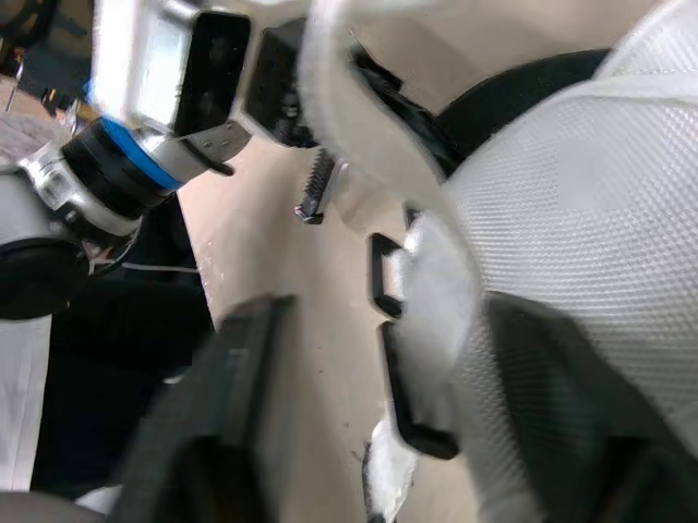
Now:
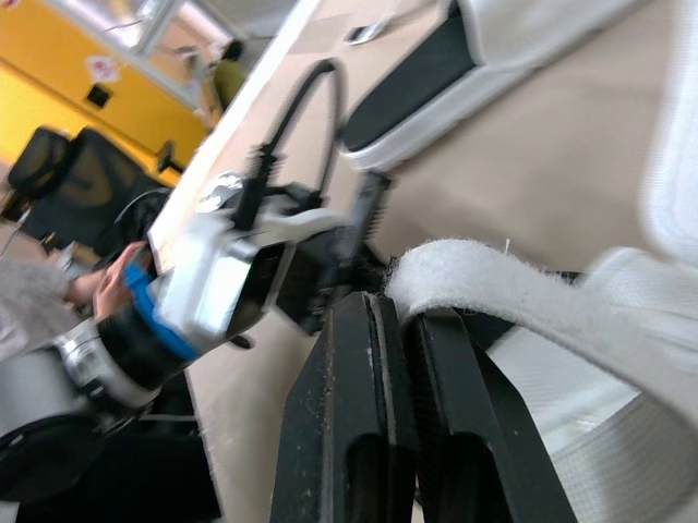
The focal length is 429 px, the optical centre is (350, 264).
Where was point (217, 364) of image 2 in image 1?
[210, 202]
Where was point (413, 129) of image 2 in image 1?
out of view
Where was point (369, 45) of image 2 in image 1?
out of view
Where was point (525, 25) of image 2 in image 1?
out of view
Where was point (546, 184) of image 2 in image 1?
out of view
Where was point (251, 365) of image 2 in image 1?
[244, 202]
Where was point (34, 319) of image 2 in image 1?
hidden
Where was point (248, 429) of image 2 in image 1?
[240, 264]
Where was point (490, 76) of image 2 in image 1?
out of view
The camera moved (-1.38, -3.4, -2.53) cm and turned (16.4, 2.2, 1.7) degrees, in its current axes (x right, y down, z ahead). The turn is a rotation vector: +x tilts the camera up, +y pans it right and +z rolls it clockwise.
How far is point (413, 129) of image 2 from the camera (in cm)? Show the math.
In image 1: out of view, so can't triangulate
Estimated depth ≈ 29.0 cm
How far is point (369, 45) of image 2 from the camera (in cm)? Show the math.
In image 1: out of view, so can't triangulate
Estimated depth ≈ 46.2 cm
